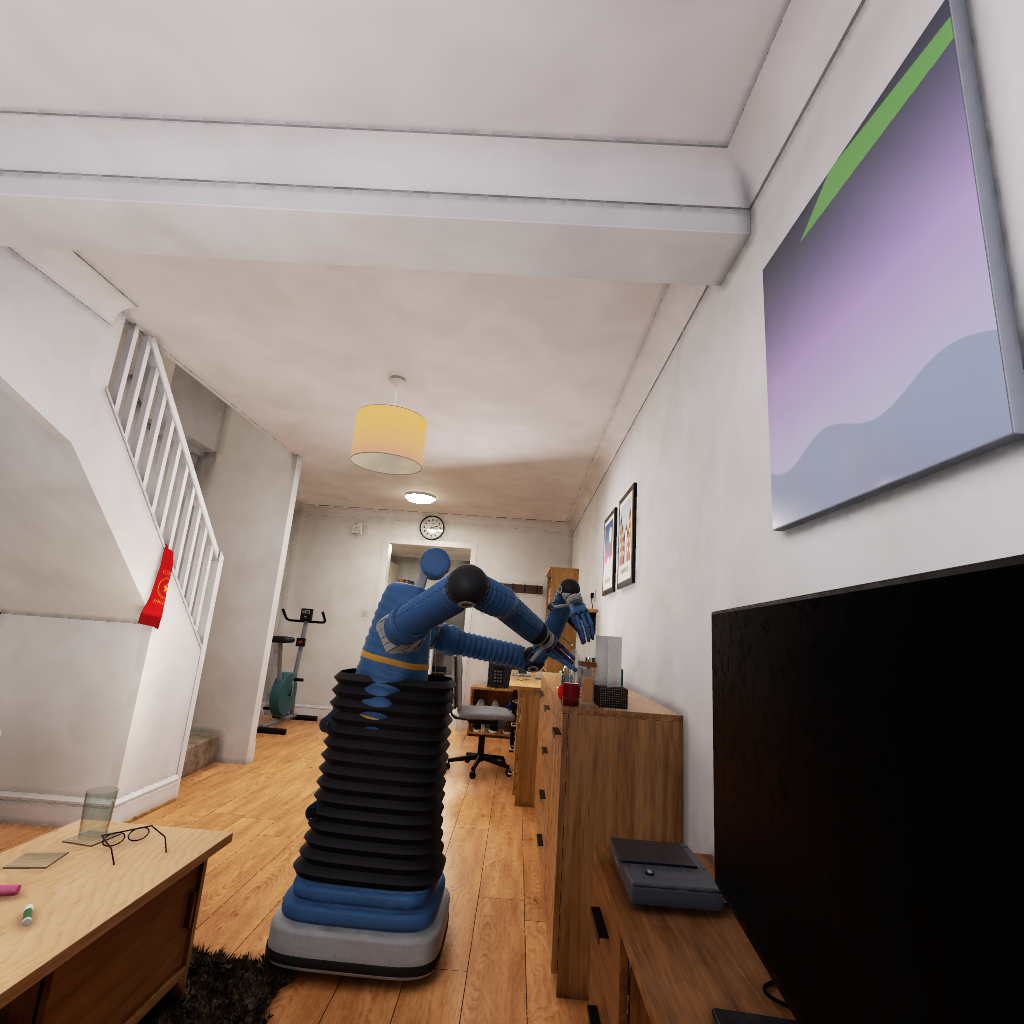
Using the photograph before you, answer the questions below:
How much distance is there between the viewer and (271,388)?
10.515 feet

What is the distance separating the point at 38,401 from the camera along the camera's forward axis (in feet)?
6.838

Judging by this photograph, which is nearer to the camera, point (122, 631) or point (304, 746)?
point (122, 631)

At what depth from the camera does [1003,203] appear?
0.682 meters

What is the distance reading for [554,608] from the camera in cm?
213.0

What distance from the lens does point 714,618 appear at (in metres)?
1.210

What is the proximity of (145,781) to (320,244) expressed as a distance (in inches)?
114.81

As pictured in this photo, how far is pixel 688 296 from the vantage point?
6.610ft

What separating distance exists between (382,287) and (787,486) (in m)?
1.748

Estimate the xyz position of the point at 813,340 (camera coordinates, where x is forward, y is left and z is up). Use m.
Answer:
(1.078, -0.614, 0.349)

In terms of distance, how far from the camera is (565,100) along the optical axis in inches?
53.45

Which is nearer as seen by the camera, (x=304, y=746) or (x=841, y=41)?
(x=841, y=41)

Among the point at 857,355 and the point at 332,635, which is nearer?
the point at 857,355

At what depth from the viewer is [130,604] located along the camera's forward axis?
2.758 m

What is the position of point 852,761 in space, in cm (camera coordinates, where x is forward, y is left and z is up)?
(60.1, -38.6, -28.3)

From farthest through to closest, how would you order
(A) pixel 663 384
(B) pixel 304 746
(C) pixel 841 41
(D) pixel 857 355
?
(B) pixel 304 746
(A) pixel 663 384
(C) pixel 841 41
(D) pixel 857 355

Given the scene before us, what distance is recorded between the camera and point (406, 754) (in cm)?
181.6

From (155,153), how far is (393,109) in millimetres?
746

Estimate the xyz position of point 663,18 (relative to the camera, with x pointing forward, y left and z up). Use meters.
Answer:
(1.164, -0.333, 1.085)

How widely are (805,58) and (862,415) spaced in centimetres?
90.1

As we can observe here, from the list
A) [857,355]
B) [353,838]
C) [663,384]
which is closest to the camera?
[857,355]

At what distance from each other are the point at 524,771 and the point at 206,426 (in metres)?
3.590

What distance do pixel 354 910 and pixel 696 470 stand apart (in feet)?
5.989
